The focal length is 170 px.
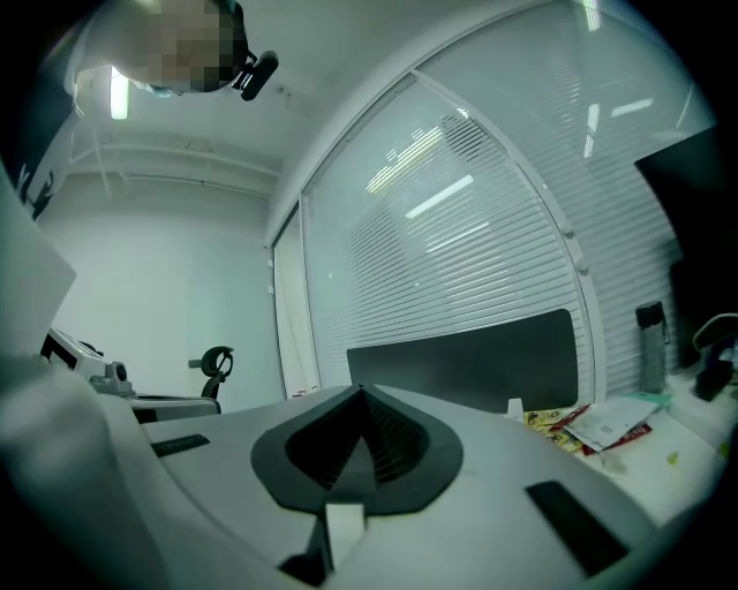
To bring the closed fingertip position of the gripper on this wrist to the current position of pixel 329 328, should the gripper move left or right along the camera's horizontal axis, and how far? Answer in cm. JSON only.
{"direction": "left", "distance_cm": 20.2}

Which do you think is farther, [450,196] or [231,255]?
[231,255]

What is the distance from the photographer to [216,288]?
1463 millimetres

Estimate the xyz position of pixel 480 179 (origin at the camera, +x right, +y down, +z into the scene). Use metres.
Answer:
(0.362, -0.369, 0.436)

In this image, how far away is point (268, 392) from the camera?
4.968 feet

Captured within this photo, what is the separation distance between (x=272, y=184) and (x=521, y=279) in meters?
2.966

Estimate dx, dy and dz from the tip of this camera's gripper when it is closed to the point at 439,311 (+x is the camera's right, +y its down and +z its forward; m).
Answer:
(0.242, 0.000, 0.424)

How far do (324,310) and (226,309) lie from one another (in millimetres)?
1265

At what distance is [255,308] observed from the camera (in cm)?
169.7

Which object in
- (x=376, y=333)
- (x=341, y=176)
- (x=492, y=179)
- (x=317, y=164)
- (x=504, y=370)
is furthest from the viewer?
(x=317, y=164)

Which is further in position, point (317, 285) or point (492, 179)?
point (317, 285)

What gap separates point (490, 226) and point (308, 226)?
1212 millimetres

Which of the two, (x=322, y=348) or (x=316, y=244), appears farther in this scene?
(x=316, y=244)

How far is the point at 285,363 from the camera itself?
169.7 cm

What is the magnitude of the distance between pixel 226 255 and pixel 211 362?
147.5 cm

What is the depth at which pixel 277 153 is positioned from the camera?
180.4 cm

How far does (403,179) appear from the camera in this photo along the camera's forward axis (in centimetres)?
65.6

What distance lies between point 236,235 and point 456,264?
2279mm

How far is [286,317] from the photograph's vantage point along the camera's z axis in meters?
1.837

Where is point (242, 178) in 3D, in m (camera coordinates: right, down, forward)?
(-1.713, -1.631, 1.851)

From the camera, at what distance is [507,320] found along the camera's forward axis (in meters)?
0.384

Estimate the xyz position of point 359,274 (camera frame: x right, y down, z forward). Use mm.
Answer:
(-33, -96, 816)

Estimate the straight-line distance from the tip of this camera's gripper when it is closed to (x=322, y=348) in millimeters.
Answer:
980

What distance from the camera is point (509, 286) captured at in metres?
0.388

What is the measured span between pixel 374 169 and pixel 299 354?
5.795ft

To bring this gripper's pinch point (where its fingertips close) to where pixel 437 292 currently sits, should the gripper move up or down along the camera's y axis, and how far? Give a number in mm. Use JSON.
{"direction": "up", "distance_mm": 63}

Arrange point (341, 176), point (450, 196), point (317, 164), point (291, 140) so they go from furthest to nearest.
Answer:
point (291, 140) → point (317, 164) → point (341, 176) → point (450, 196)
